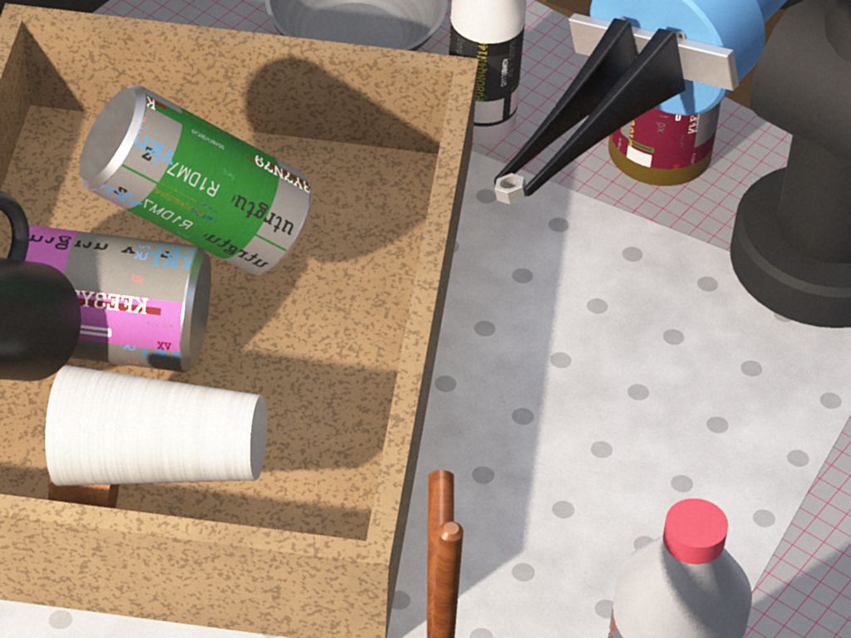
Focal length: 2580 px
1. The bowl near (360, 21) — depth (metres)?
Approx. 1.74 m
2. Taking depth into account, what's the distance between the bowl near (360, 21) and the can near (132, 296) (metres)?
Approx. 0.35 m
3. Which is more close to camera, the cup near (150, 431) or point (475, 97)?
The cup near (150, 431)
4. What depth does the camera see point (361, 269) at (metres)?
Approx. 1.58 m
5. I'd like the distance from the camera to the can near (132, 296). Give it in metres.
Approx. 1.47 m
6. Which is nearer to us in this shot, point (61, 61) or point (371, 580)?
Point (371, 580)
